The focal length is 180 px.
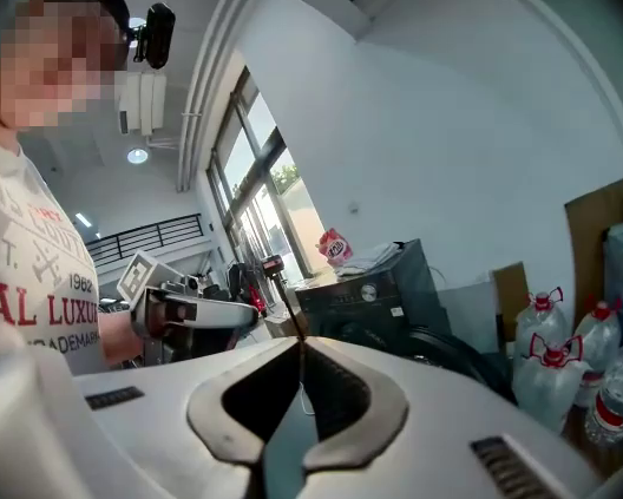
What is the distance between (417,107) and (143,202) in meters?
5.817

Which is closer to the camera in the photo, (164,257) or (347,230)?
(347,230)

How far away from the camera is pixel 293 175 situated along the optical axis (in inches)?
89.50

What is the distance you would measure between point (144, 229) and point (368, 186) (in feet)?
17.250

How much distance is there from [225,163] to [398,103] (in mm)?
3707

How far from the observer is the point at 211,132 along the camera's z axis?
3.229 metres

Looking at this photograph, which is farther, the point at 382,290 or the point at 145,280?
the point at 382,290

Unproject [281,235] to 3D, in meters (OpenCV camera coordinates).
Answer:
(-0.473, -0.222, 2.770)

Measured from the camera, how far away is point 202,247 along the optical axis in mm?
4591

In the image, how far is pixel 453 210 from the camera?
0.907m

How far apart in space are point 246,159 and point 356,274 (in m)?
3.093

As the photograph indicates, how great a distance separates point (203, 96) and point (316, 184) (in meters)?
3.393

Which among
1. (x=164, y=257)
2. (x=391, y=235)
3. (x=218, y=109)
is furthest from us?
(x=164, y=257)

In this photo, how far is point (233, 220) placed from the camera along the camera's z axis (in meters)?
3.781

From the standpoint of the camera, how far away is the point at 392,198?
116.9 cm

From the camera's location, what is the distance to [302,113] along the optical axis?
1.456m

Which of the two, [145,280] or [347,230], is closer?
[145,280]

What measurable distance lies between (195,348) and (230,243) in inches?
177.34

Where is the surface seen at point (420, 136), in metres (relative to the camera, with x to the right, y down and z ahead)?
(0.687, -0.702, 0.906)

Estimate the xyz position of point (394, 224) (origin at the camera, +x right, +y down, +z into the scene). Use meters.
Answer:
(0.595, -0.175, 1.209)

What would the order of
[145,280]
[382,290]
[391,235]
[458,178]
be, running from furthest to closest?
[391,235] > [458,178] > [382,290] > [145,280]

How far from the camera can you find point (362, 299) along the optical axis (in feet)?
2.147

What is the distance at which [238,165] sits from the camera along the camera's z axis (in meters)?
3.125
